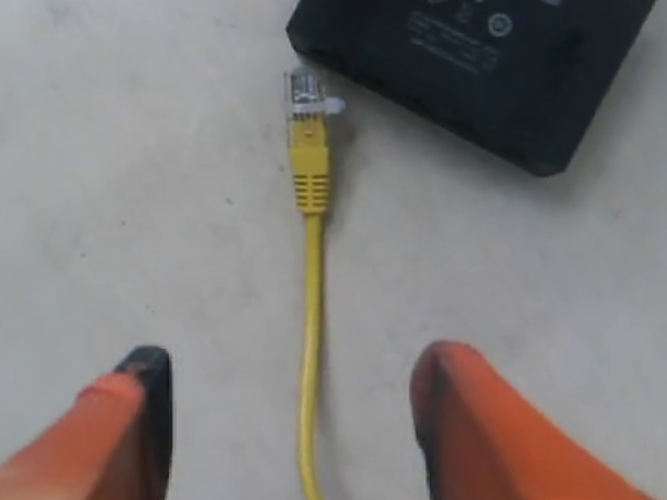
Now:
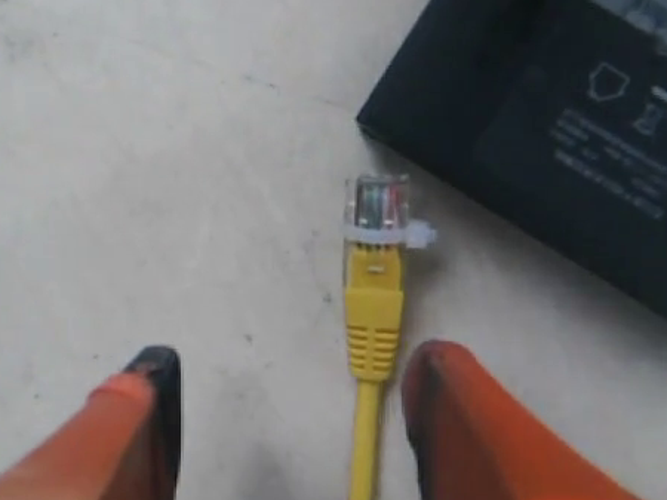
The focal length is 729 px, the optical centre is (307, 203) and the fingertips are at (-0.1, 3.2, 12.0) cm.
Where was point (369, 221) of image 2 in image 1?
[301, 98]
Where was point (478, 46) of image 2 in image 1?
out of view
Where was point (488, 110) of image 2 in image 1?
[367, 15]
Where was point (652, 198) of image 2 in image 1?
[472, 61]
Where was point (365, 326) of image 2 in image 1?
[305, 175]
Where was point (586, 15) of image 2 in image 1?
out of view
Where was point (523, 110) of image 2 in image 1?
[389, 13]
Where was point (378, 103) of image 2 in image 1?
[299, 17]
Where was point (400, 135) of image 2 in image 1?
[316, 37]
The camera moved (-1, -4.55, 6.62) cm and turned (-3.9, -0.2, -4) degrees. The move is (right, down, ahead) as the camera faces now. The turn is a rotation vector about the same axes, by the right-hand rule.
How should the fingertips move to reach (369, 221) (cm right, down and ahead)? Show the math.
In image 1: (301, 98)
Lens distortion: small
With the camera's turn undone = (301, 98) rotated by (3.9, 0.2, 4) degrees = (313, 47)
Parallax in y = 47 - 221 = -174 px
Pixels from centre = 47 - 203 = -156 px
Depth = (focal length · move down - pixels from centre · move ahead) / parallax = (729 · (-4.55) - (-156) · 6.62) / (-174) = (-3316.95 - (-1032.72)) / (-174) = -2284.23 / (-174) = 13.1 cm
Right of the camera = (x - centre x) · depth / focal length = (369 - 307) · 13.1 / 729 = 1.1 cm
Down from the camera = (y - centre y) · depth / focal length = (221 - 203) · 13.1 / 729 = 0.3 cm
Offset = (right, down, depth) - fingertips = (1.1, 0.3, 13.1) - (-0.1, 3.2, 12.0) = (1.2, -2.9, 1.1) cm
Would the fingertips close on that exact spot? no
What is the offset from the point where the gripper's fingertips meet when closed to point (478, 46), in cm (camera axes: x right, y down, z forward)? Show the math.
In image 1: out of view, so can't triangulate
Estimated depth ≈ 12.1 cm
Right of the camera = (x - centre x) · depth / focal length = (478 - 307) · 12.1 / 729 = 2.8 cm
Down from the camera = (y - centre y) · depth / focal length = (46 - 203) · 12.1 / 729 = -2.6 cm
Offset = (right, down, depth) - fingertips = (2.8, -2.6, 12.1) - (-0.1, 3.2, 12.0) = (2.9, -5.8, 0.1) cm
Would the fingertips close on that exact spot? no
